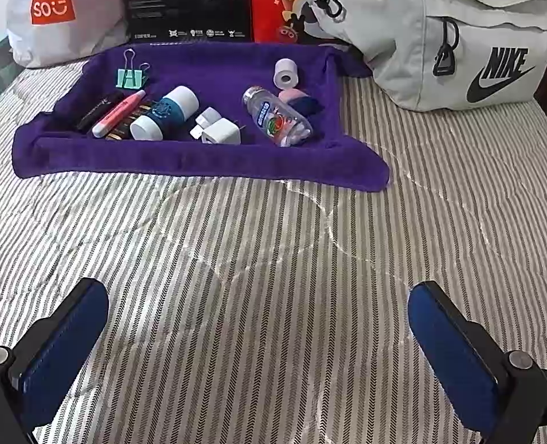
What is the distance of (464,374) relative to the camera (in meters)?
0.076

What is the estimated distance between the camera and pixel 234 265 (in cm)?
27.9

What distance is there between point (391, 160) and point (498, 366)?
12.00 inches

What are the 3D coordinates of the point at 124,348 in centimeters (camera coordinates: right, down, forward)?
(-10.9, 9.7, 23.6)

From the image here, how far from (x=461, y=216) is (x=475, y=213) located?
0.058ft

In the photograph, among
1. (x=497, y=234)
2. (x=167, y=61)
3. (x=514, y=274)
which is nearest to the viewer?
(x=514, y=274)

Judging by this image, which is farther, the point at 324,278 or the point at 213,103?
the point at 213,103

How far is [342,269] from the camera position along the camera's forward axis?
0.276 m

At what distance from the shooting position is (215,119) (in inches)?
13.72

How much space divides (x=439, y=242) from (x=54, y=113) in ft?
1.417

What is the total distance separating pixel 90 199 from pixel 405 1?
385 mm

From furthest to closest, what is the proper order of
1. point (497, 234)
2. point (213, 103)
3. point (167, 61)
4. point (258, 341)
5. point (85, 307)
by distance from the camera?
point (167, 61) → point (213, 103) → point (497, 234) → point (258, 341) → point (85, 307)

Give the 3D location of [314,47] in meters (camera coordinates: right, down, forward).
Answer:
(0.055, -0.223, 0.414)

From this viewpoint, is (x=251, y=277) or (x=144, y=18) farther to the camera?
(x=144, y=18)

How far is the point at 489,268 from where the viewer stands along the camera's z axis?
0.888 ft

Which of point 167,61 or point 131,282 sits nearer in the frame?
point 131,282

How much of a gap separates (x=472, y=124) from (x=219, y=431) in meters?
0.429

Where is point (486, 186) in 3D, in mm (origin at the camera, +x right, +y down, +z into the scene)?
(227, -31, 325)

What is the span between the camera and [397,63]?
357 mm

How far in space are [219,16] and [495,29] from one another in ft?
1.295

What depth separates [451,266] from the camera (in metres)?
0.276

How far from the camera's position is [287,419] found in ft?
0.686

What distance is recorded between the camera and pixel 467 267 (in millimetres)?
274
